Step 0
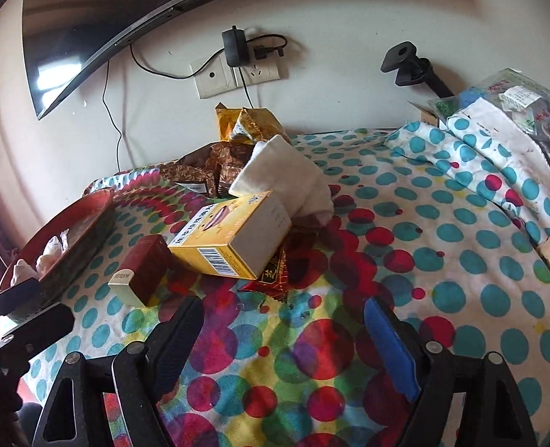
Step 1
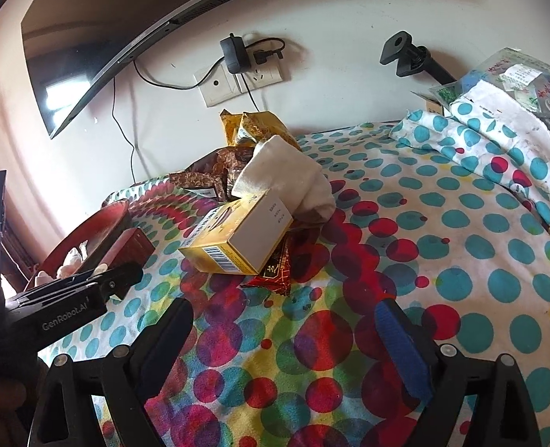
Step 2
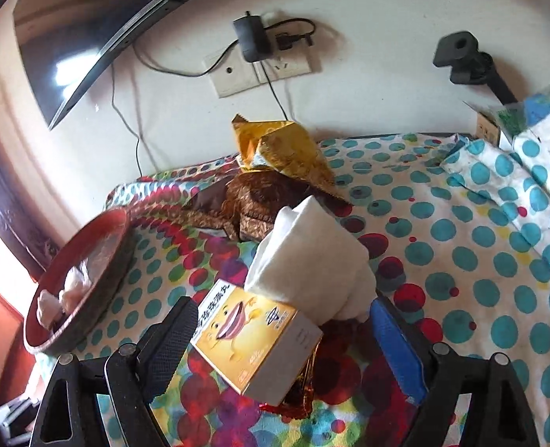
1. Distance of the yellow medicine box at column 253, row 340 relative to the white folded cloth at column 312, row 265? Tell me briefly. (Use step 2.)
Looks like 0.048 meters.
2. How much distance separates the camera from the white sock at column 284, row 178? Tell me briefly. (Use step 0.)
0.167 meters.
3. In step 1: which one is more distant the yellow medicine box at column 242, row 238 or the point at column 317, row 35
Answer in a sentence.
I think the point at column 317, row 35.
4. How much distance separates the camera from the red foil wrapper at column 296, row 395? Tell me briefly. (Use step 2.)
Depth: 0.109 meters.
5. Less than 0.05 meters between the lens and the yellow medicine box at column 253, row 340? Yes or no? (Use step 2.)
no
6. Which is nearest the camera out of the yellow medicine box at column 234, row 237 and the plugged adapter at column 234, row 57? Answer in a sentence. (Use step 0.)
The yellow medicine box is the nearer one.
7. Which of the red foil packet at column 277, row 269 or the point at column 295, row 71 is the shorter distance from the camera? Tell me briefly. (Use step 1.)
The red foil packet at column 277, row 269, I think.
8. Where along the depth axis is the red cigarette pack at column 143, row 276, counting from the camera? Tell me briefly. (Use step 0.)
Roughly 0.169 meters from the viewpoint.
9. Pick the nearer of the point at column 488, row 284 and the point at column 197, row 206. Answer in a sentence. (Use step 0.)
I'd say the point at column 488, row 284.
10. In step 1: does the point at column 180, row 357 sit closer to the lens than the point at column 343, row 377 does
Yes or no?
no
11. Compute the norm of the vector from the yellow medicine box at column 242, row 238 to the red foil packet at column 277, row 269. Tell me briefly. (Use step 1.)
Around 0.031 meters.
